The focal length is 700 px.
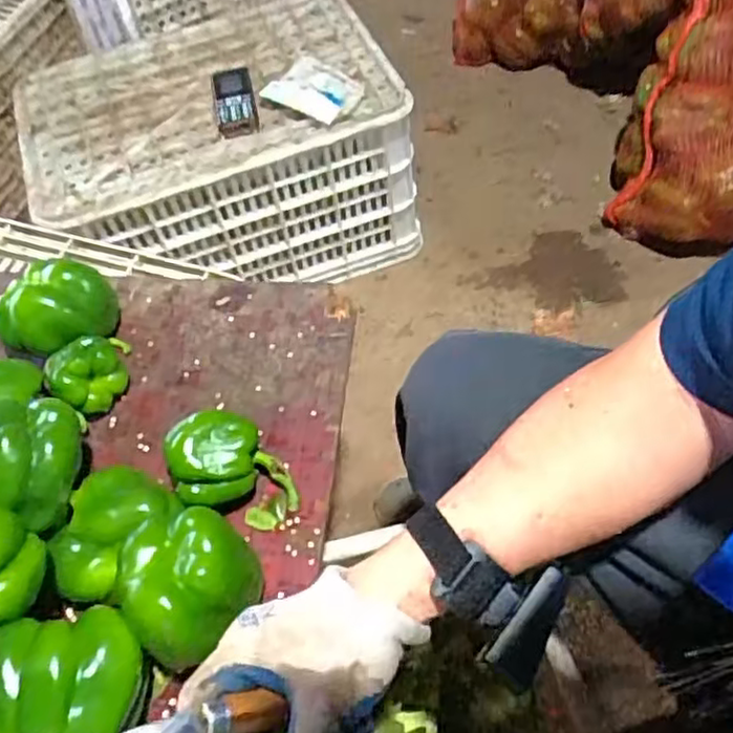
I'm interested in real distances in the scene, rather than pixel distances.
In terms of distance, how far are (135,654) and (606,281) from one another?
85.4 cm

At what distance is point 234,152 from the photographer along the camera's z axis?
878 mm

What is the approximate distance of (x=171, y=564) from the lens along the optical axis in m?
0.454

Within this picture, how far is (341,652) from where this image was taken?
365 millimetres

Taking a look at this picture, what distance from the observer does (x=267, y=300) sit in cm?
65.0

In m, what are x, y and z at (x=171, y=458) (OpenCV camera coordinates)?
(-0.145, 0.068, 0.529)

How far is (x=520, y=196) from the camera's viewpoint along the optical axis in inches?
45.61

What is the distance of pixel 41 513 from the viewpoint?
19.38 inches

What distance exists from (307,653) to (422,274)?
78.9 centimetres

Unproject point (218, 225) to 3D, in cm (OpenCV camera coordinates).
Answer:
(-19.9, -18.9, 94.0)

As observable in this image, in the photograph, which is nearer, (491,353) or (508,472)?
(508,472)

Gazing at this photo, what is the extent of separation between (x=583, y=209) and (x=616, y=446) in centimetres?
83.9

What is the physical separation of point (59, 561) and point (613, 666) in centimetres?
58.0

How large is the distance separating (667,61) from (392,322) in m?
0.550

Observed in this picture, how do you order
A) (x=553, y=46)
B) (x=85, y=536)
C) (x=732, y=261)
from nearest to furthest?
(x=732, y=261)
(x=85, y=536)
(x=553, y=46)

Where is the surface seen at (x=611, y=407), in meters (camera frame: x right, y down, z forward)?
(0.133, 0.022, 0.380)

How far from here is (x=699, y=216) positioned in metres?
1.001

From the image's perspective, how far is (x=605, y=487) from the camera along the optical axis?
1.246 ft

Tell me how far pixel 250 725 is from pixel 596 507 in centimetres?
21.3

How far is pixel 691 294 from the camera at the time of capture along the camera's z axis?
0.367m

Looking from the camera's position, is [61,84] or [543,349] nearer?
[543,349]

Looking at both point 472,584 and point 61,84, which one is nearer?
point 472,584

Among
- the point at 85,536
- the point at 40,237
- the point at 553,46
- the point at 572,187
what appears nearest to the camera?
the point at 85,536
